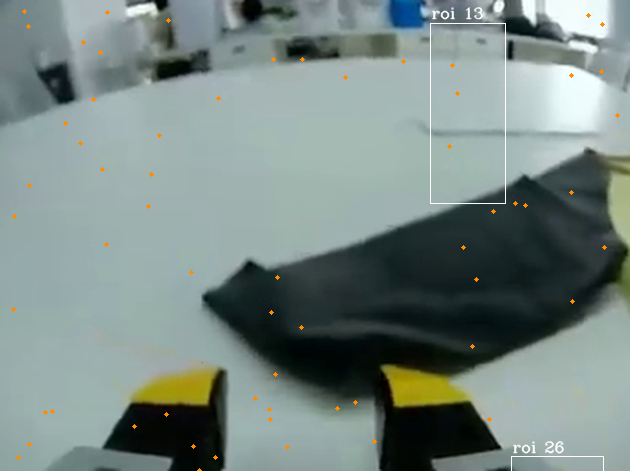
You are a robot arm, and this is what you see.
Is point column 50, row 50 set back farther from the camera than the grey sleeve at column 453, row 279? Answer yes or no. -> Yes.
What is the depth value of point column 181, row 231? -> 25.8cm.
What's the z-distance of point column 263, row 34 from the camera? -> 196.4cm.
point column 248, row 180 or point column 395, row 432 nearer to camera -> Point column 395, row 432.
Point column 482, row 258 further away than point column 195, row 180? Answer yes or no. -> No.
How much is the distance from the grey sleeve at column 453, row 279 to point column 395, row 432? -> 13.2cm.
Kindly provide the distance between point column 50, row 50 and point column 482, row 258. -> 271.7cm.
